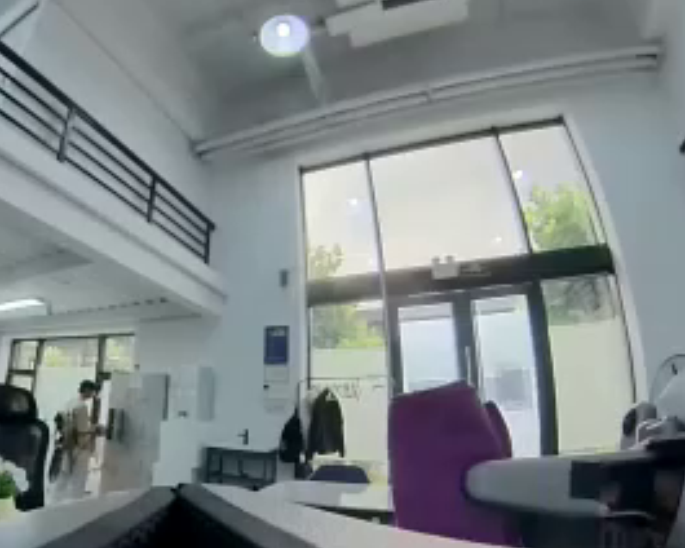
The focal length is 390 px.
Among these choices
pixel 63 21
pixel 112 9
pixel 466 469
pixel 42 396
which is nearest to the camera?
pixel 466 469

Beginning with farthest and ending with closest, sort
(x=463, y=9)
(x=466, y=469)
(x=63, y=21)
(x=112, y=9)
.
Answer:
(x=463, y=9)
(x=112, y=9)
(x=63, y=21)
(x=466, y=469)

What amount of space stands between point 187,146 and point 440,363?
4.174 m

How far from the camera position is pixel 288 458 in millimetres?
3860

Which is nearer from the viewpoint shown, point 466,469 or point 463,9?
point 466,469

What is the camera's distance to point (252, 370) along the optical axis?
4326 mm

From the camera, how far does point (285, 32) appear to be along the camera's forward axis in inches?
155.66

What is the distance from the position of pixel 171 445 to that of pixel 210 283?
1921mm

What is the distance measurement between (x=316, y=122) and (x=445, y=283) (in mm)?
2519

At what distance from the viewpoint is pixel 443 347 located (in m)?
4.534

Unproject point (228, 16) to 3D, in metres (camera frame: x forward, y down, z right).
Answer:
(4.391, -3.301, -1.188)

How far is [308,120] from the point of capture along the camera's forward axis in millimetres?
5020

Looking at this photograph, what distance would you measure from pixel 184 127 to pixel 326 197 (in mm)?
2149

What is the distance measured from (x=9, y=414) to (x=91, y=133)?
2.866 metres

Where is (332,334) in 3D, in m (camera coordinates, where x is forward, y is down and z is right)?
(4.632, 0.698, -0.103)

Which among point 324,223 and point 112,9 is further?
point 324,223

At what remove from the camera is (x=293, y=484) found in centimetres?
195.1

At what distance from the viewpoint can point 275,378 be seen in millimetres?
4271

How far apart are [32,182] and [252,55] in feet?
12.936

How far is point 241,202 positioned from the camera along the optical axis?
16.912ft

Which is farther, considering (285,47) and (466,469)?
(285,47)

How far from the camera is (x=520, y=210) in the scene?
4.810m

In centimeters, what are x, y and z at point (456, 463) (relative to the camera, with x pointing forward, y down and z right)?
(23.9, 11.3, 7.5)
